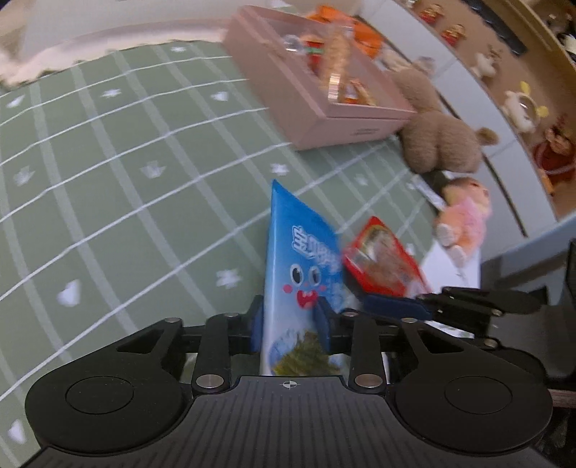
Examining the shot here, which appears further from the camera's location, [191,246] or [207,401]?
[191,246]

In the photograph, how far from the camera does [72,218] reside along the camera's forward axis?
0.14m

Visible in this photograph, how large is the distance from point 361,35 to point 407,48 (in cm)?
78.8

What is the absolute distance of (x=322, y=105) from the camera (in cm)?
22.0

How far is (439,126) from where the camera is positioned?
1.093ft

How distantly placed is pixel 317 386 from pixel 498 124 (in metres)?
1.25

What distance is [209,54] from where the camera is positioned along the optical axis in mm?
262

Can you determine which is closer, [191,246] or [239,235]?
[191,246]

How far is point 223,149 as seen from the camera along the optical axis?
0.22 metres

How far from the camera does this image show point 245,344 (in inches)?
3.60

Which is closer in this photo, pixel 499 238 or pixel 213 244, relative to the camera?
pixel 213 244

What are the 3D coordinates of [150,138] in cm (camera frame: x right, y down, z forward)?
(-11.1, -8.1, 18.7)

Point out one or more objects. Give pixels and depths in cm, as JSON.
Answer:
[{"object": "green grid tablecloth", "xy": [144, 179], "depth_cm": 17.4}, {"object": "brown teddy bear", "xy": [438, 144], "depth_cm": 33.6}, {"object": "pink doll", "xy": [464, 215], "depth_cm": 32.9}, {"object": "open pink box", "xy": [323, 118], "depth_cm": 22.5}, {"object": "red snack packet", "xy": [384, 262], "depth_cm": 23.5}, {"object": "blue snack packet", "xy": [302, 259], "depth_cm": 15.5}]

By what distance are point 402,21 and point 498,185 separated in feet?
2.78

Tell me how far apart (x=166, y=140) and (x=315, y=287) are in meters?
0.16

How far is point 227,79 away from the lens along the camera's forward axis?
25.7cm

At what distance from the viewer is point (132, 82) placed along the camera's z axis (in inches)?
7.69

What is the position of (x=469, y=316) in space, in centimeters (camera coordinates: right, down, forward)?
(12.9, 5.6, 15.3)
